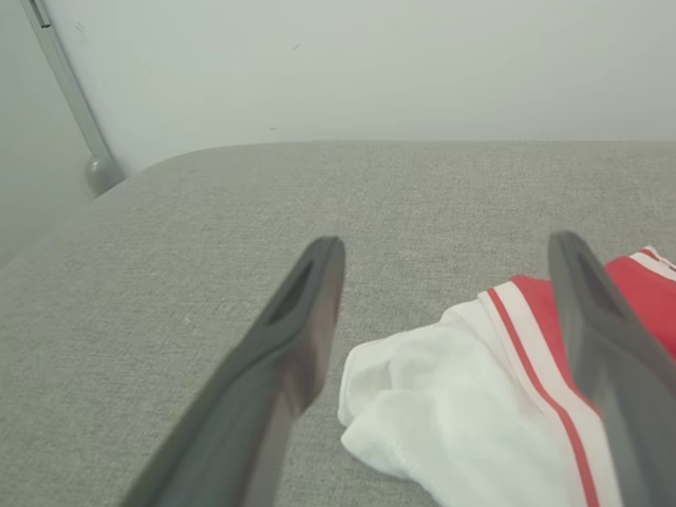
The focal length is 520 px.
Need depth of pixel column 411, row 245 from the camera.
~12.7 in
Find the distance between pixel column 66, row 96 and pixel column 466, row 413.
~31.2 in
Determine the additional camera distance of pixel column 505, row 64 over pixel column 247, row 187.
~5.3 in
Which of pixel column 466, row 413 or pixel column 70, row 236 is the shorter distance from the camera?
pixel column 466, row 413
